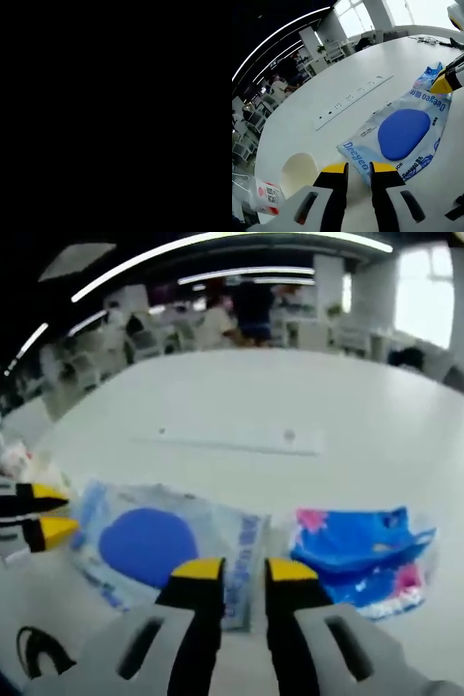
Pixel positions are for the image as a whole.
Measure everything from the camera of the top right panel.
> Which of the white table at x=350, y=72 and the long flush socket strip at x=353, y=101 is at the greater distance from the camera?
the white table
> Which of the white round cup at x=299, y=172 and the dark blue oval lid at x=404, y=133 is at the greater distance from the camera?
the dark blue oval lid
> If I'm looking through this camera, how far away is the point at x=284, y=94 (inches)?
77.4 in
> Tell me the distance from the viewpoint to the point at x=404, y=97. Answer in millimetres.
195 mm
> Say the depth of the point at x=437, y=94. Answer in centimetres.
14.4 cm
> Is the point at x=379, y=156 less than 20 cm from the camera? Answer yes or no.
yes
